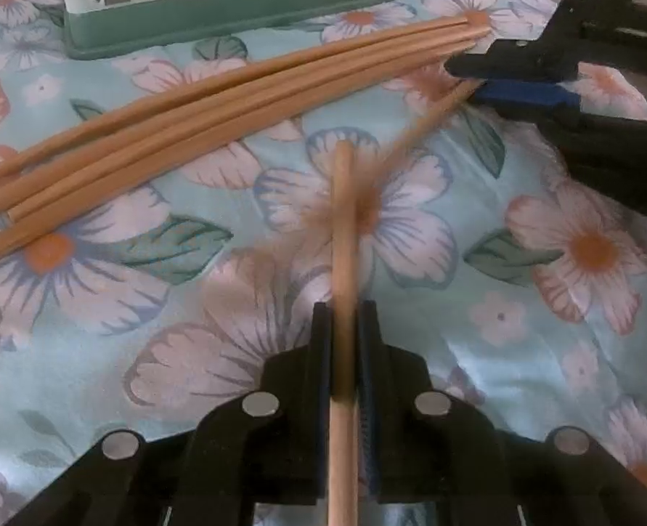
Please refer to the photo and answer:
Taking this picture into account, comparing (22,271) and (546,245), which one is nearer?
(22,271)

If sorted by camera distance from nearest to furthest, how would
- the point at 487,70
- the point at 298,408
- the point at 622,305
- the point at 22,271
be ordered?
the point at 298,408 < the point at 22,271 < the point at 622,305 < the point at 487,70

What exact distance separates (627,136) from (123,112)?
0.193 m

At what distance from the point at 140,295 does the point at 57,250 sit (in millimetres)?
30

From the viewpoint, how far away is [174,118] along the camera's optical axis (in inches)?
5.40

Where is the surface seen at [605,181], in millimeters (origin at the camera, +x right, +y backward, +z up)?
(119, -159, 31)

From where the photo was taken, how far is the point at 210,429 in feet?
0.247

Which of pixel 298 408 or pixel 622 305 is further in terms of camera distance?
pixel 622 305

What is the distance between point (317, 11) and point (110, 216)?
142mm

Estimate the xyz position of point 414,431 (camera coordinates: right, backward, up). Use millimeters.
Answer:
(17, -79, -32)

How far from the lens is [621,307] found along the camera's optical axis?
0.445 feet

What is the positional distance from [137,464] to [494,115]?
17.5cm

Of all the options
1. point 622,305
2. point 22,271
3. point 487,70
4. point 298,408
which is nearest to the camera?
point 298,408

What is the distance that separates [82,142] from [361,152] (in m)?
0.095

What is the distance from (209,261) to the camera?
12.1 cm

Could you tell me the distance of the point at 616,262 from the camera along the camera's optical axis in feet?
0.475

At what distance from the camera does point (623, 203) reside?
0.157m

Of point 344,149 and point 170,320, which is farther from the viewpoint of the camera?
point 344,149

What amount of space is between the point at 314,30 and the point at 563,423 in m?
0.187

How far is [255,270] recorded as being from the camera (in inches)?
4.83

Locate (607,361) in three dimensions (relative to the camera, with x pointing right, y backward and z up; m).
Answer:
(0.093, -0.124, -0.035)

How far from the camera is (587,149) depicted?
0.159 metres

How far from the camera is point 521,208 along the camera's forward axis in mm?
149
